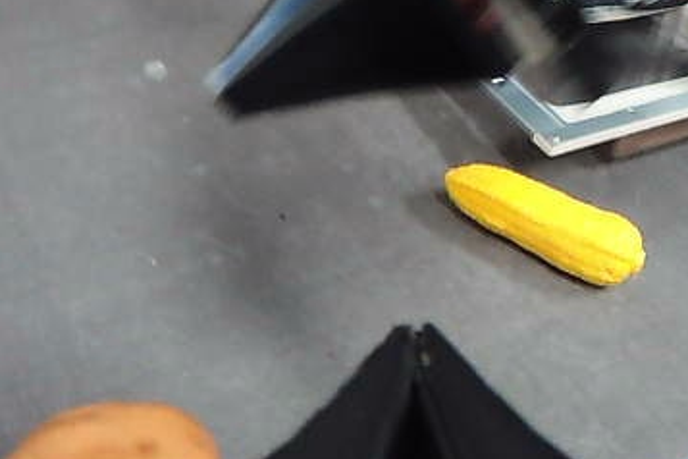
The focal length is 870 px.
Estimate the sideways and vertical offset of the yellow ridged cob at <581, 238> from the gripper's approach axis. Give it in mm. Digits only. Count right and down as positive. [+101, +150]
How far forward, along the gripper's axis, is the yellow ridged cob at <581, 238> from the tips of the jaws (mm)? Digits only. 380
